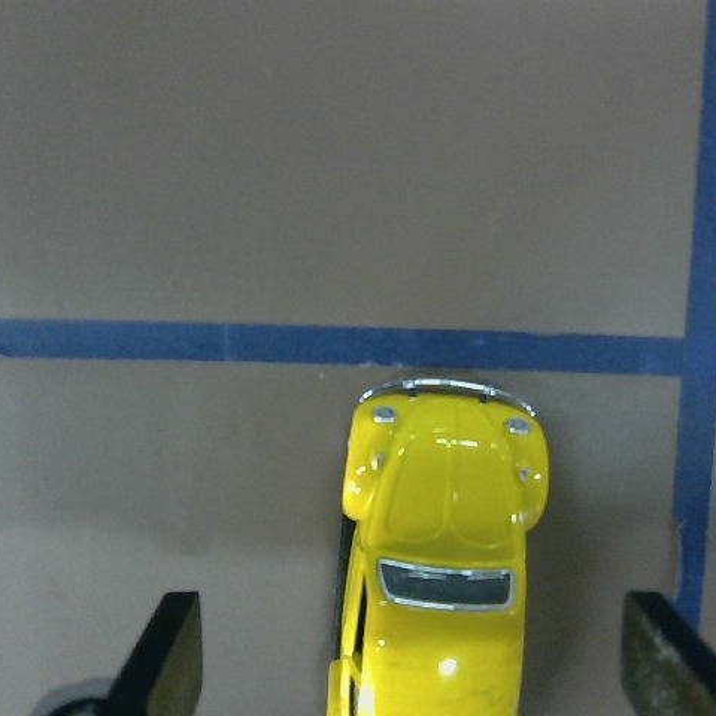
(1) How far sideways must you move the gripper to be aligned with the car in inches? Use signs: + is right.
Solution: +0.3
(2) how much up/down does the arm need to go, in the end effector's frame, to face the car straight on
Give it in inches. Count down as positive.
Solution: -1.4
